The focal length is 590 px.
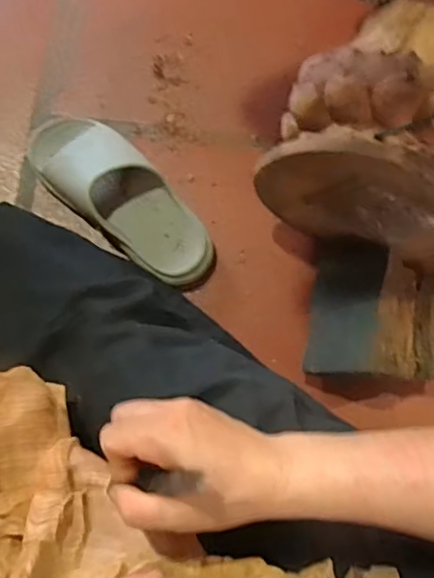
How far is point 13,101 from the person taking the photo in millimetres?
731

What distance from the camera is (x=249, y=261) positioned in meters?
0.682

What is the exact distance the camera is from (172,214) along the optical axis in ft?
2.220

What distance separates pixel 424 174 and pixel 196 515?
12.56 inches

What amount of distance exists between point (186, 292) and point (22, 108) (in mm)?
318

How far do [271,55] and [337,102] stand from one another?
24.9 centimetres

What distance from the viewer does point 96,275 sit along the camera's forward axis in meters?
0.591

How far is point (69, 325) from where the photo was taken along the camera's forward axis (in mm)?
529

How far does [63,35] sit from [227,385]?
1.755 feet

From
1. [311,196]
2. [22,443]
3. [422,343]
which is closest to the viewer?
[22,443]

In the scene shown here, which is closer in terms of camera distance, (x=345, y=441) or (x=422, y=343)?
(x=345, y=441)

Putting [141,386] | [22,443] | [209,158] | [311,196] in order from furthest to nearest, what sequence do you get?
1. [209,158]
2. [311,196]
3. [141,386]
4. [22,443]

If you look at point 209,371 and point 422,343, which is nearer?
point 209,371

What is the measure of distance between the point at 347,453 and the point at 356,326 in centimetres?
26.1

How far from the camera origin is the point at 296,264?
67.7cm

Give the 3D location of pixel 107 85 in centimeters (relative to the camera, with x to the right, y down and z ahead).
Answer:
(-13.8, -25.7, 72.7)

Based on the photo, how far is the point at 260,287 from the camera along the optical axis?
0.672m

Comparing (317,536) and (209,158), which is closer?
(317,536)

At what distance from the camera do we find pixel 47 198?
0.698 metres

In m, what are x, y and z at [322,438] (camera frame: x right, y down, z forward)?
(0.068, 0.096, 0.389)

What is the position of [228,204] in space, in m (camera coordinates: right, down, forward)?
(0.014, -0.103, 0.707)

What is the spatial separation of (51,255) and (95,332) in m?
0.123

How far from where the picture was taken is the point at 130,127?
0.716 metres
